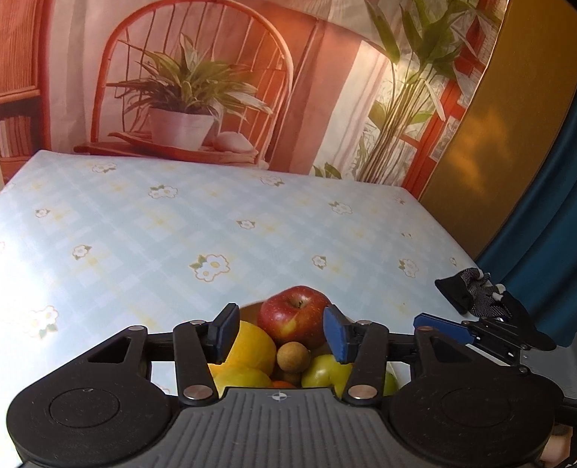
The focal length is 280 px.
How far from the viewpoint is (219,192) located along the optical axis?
434mm

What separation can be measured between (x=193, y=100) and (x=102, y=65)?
0.217 m

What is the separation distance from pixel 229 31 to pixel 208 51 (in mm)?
57

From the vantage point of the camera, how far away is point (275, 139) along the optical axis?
607 millimetres

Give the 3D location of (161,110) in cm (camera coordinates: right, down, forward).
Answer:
(-25.8, -25.7, 49.2)

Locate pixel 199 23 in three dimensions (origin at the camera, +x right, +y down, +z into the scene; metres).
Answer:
(-0.159, -0.394, 0.390)

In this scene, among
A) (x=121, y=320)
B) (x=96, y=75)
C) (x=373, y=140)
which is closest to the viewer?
(x=121, y=320)

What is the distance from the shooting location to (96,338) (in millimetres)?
200

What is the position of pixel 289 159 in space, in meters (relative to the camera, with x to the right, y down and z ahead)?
(0.004, -0.178, 0.658)

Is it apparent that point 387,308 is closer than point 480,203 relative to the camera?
Yes

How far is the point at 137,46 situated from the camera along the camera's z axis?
15.19 inches

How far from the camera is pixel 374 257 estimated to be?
42.1 centimetres

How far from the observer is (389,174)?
2.421ft

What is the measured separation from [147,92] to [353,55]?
0.434m

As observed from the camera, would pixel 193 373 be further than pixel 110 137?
No

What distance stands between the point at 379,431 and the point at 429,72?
0.751 m

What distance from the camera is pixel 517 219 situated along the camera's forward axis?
2.176 feet

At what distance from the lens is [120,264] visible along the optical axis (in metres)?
0.272

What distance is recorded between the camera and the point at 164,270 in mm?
288

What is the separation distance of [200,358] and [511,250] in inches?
36.82

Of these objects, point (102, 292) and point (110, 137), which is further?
point (110, 137)

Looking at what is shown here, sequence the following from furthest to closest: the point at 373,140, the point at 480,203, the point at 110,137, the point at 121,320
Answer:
the point at 480,203, the point at 373,140, the point at 110,137, the point at 121,320

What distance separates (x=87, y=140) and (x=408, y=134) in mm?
792
